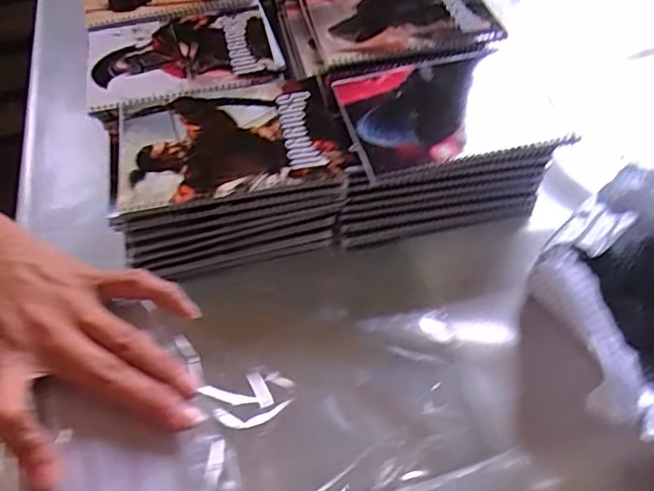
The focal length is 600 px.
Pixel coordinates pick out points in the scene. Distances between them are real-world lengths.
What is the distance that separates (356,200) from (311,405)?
19.1 centimetres

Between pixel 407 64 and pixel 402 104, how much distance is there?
2.45 inches

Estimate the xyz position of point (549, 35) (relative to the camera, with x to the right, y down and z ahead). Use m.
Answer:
(0.333, -0.315, 0.904)

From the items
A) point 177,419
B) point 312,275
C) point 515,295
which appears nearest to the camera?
point 177,419

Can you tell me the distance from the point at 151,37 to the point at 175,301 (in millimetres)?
442

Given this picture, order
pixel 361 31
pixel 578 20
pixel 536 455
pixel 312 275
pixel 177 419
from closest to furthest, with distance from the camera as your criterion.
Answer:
pixel 177 419
pixel 536 455
pixel 312 275
pixel 361 31
pixel 578 20

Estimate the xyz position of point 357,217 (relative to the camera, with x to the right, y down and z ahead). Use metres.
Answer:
(0.029, -0.027, 0.578)

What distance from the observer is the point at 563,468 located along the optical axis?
447 millimetres

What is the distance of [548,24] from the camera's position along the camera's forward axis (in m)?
0.902

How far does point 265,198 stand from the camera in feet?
1.723

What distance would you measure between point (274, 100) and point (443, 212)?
19.8cm

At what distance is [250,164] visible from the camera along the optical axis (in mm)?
539

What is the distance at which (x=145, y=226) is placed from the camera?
1.715 feet

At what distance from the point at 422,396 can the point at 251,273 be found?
20.6 cm

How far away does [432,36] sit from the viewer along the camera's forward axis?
657 millimetres

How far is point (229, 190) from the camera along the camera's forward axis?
520mm

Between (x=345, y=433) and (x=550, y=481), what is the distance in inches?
6.10

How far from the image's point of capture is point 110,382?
28.3 centimetres

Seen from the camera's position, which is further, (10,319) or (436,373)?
(436,373)

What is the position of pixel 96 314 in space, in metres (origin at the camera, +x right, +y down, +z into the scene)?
(-0.116, 0.035, 0.303)

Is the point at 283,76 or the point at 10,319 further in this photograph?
the point at 283,76

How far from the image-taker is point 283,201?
53.3 centimetres

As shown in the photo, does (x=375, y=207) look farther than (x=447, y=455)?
Yes
